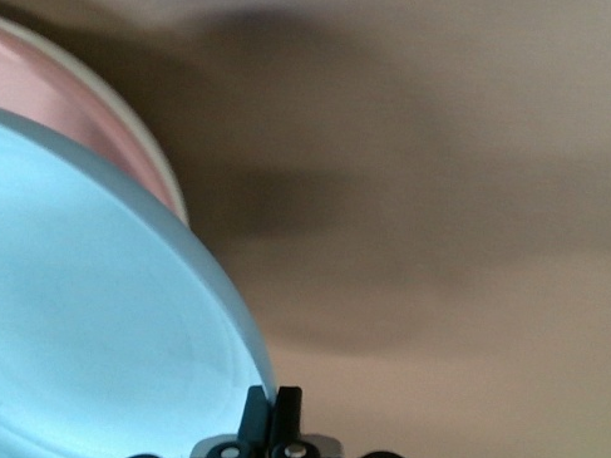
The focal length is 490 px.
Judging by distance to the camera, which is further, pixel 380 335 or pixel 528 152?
pixel 380 335

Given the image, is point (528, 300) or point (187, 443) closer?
point (187, 443)

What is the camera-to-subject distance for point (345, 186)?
0.759 feet

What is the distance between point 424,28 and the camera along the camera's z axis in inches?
7.20

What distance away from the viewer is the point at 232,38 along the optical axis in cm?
20.2

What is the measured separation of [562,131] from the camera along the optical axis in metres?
0.192

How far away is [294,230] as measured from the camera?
25.4cm

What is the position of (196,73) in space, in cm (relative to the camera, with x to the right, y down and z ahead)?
(-4.8, -6.9, 21.5)

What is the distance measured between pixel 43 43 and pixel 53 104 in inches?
1.03

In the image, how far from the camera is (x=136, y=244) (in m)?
0.153

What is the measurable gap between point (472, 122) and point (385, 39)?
0.049m

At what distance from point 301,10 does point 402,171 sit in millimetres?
80

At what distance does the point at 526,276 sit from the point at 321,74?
0.139m

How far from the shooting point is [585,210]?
0.209 metres

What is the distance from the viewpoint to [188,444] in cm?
19.8

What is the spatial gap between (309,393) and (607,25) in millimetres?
265

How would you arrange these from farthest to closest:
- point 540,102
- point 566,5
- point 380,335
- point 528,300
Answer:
point 380,335, point 528,300, point 540,102, point 566,5

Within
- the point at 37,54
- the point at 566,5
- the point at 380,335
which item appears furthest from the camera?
the point at 380,335

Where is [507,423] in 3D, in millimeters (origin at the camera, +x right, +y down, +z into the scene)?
(127, 122, 301)

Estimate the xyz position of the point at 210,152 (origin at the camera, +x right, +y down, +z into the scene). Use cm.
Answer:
(-4.6, -3.7, 23.7)

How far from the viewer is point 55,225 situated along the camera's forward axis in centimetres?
15.8

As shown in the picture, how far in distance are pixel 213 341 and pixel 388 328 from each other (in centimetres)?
13.8

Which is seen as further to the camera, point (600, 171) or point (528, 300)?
point (528, 300)
